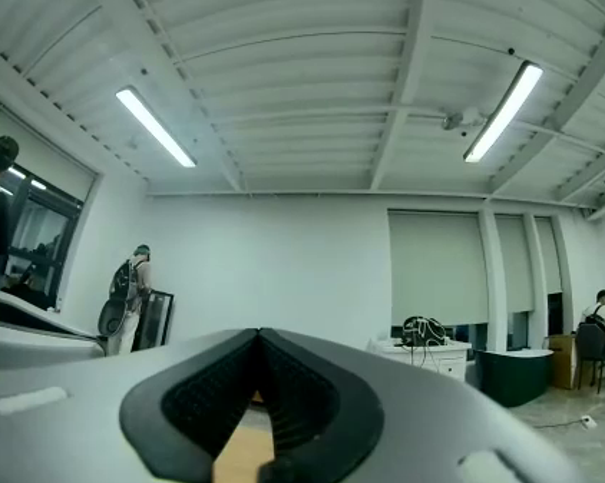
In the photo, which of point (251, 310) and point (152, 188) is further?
point (152, 188)

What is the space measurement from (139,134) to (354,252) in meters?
3.115

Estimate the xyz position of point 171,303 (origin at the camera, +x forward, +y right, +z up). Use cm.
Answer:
(265.5, -181.7, -91.6)

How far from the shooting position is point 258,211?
3.003 meters

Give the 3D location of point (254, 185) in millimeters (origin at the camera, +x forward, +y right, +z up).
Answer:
(2983, -679, 808)

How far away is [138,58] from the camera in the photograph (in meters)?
1.089

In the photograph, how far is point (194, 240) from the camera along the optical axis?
2929 mm

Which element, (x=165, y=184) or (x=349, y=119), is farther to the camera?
(x=165, y=184)

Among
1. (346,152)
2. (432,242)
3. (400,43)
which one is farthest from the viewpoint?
(432,242)

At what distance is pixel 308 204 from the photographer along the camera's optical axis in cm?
298.9

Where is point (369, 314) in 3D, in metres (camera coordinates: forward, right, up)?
(2.575, 0.812, -0.876)

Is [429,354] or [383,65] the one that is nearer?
[383,65]

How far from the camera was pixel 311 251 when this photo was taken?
2805 millimetres

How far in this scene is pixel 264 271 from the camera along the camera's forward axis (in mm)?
2766

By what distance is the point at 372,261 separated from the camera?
2738 mm

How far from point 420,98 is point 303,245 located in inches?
81.23

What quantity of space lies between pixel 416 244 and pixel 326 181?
146.9 cm

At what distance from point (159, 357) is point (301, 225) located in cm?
285.5

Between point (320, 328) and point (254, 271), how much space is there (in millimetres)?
1092

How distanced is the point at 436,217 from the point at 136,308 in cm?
403.1

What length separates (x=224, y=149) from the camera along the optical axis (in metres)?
2.327

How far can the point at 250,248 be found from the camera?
112.54 inches

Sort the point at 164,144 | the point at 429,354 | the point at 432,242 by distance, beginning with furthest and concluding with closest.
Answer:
the point at 432,242 > the point at 429,354 > the point at 164,144
